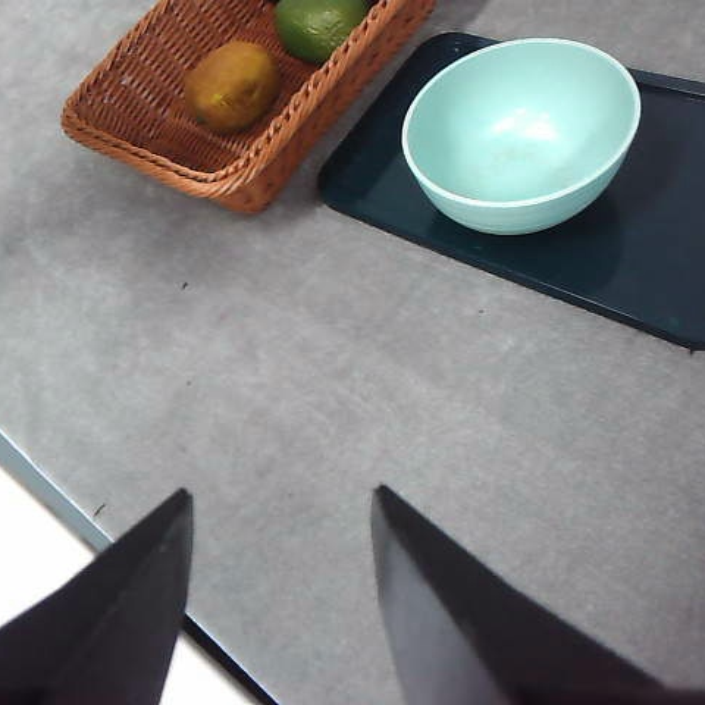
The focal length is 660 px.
the bowl at [520, 132] width (real) (m)	0.118
camera depth of the basket at [181, 124] (m)	0.530
depth order the yellow-brown fruit at [231, 82] vs the plate at [664, 221] - farther	yellow-brown fruit
